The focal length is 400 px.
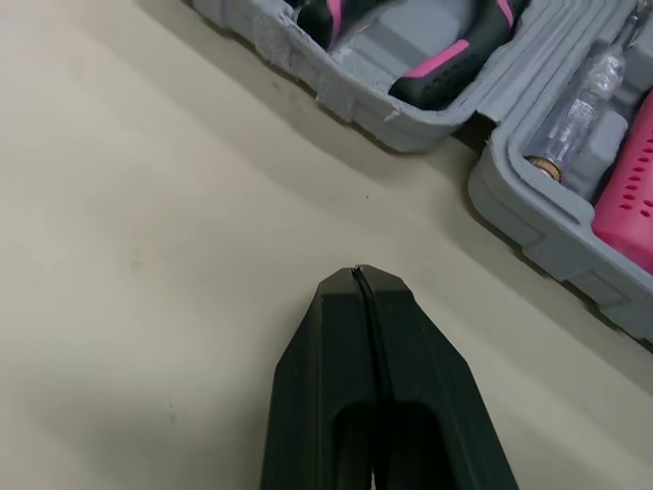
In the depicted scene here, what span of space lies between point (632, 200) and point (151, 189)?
0.126 m

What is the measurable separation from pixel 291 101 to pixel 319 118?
1.0 cm

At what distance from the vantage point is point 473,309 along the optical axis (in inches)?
4.09

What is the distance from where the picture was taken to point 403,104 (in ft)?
0.335

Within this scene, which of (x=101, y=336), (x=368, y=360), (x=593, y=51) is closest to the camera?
(x=368, y=360)

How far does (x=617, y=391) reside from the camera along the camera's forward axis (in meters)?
0.102

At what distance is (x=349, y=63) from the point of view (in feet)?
0.403

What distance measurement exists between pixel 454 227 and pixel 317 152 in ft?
0.143

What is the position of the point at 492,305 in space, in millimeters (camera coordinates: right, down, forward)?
(43, 16, 105)

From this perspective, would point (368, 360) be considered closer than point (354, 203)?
Yes

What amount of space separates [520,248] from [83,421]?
115 millimetres

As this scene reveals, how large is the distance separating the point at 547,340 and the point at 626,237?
0.032 meters

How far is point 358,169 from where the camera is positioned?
114 mm

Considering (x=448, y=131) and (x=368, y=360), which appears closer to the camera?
(x=368, y=360)

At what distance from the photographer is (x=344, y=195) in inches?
4.33

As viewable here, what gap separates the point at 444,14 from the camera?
135 millimetres

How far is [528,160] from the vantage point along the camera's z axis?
0.111 metres

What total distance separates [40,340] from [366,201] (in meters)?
0.083

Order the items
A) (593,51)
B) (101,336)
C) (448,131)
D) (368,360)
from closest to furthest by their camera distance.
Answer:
(368,360) → (101,336) → (448,131) → (593,51)

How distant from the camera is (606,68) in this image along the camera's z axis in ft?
0.436

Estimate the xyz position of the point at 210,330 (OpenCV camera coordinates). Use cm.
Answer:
(-2.6, 1.9, 9.1)

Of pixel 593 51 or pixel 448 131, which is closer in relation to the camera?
pixel 448 131

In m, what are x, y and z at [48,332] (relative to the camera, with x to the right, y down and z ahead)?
(-0.061, 0.019, 0.086)
